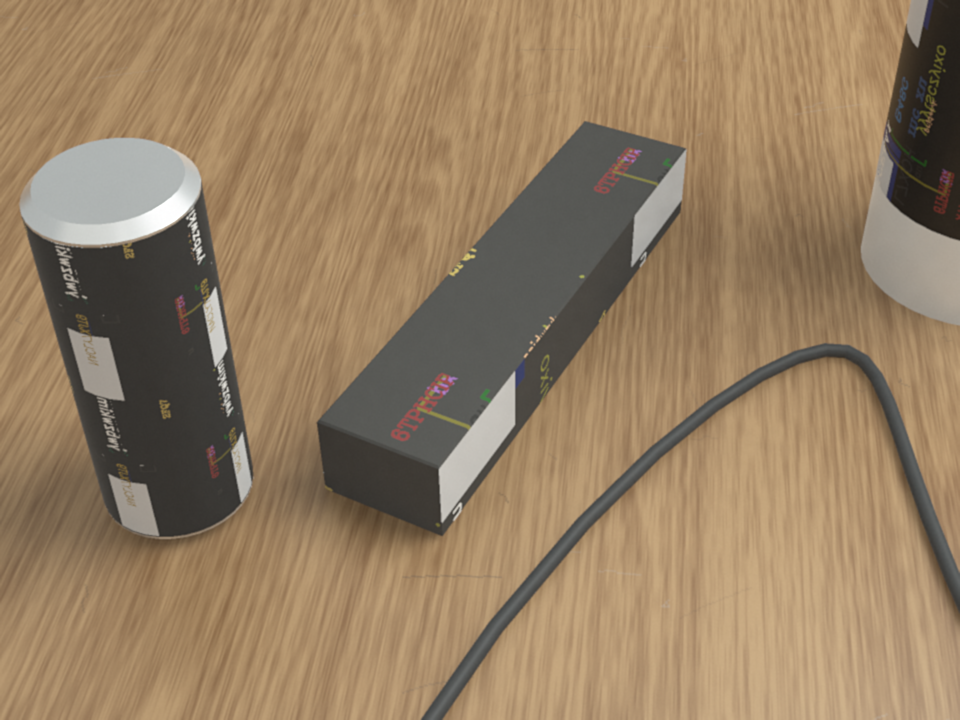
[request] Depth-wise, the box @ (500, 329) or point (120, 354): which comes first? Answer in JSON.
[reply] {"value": "point (120, 354)"}
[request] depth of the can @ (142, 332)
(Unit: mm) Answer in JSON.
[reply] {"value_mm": 421}
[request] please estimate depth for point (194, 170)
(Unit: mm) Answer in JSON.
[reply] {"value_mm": 423}
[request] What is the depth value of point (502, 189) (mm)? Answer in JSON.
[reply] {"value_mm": 640}
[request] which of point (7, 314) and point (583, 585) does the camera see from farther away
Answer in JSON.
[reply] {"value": "point (7, 314)"}
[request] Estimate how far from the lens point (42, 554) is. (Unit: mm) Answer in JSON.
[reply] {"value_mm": 483}
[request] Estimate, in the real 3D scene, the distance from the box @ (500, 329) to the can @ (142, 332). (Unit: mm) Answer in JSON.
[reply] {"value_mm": 142}
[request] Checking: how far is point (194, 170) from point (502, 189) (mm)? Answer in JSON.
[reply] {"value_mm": 239}
